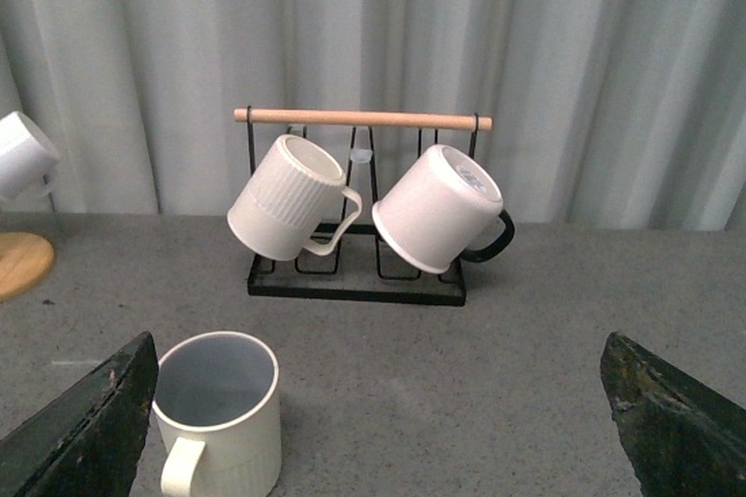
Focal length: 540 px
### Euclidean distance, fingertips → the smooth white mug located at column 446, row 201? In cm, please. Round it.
38 cm

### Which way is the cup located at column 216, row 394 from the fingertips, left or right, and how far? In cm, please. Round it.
Left by 9 cm

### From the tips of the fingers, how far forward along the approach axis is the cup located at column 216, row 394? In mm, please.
215 mm

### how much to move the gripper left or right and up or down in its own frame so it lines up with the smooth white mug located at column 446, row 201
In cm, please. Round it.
Right by 9 cm and down by 14 cm

